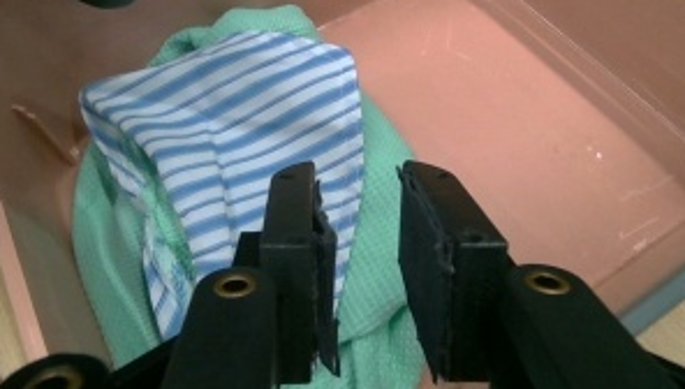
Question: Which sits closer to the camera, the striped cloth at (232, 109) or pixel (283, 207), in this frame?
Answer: That would be pixel (283, 207).

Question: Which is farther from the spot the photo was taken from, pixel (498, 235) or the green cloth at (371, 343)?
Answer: The green cloth at (371, 343).

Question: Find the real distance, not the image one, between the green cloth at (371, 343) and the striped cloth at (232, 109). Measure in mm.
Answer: 100 mm or so.

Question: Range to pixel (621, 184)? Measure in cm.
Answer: Estimated at 21.6 cm.

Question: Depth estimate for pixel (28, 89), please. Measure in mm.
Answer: Roughly 191 mm from the viewpoint.

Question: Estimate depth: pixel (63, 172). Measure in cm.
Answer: Depth: 21.6 cm.

